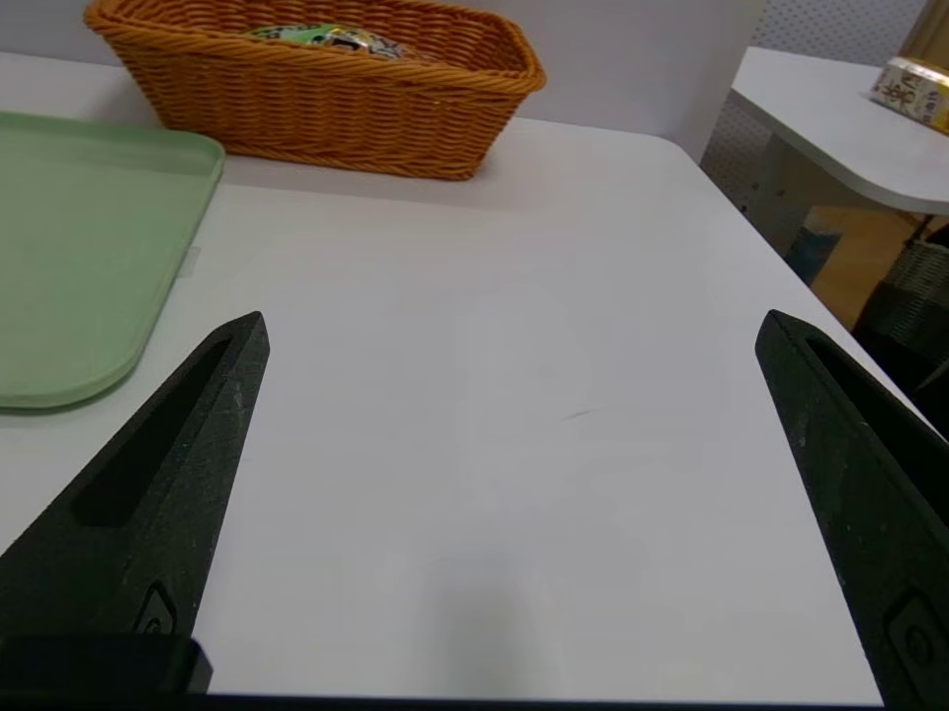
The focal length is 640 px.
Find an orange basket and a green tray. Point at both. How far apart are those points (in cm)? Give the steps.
Orange basket: at (306, 105), depth ≈ 42.7 cm
Green tray: at (8, 220), depth ≈ 35.1 cm
Offset across the image ≈ 17.5 cm
Depth offset = 42.7 - 35.1 = 7.6 cm
Straight-line distance = √(offset across the image² + depth offset²) = √(17.5² + 7.6²) = 19.1 cm
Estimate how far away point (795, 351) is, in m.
0.106
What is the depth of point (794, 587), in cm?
24.9
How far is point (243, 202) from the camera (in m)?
0.410
